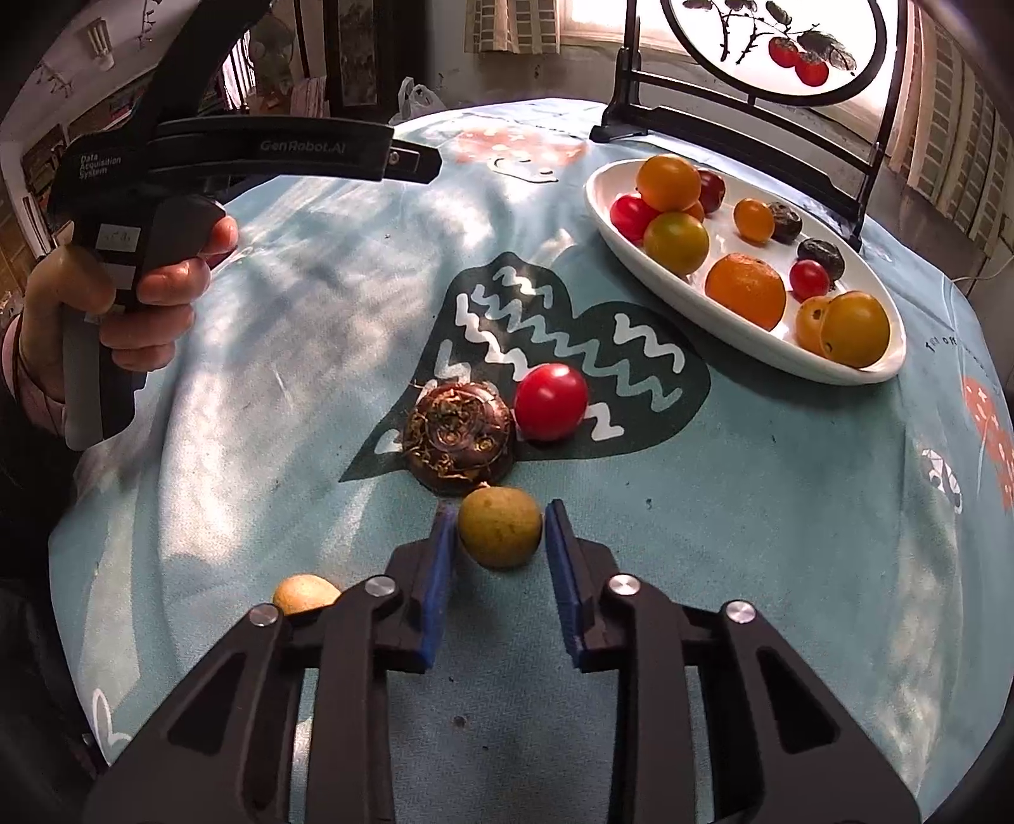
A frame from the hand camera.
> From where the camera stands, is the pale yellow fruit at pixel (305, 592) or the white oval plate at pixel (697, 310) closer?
the pale yellow fruit
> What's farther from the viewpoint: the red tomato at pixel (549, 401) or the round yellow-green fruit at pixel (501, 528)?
the red tomato
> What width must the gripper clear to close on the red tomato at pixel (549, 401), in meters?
0.028 m
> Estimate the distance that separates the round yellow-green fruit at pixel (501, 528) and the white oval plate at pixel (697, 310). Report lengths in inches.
5.1 in
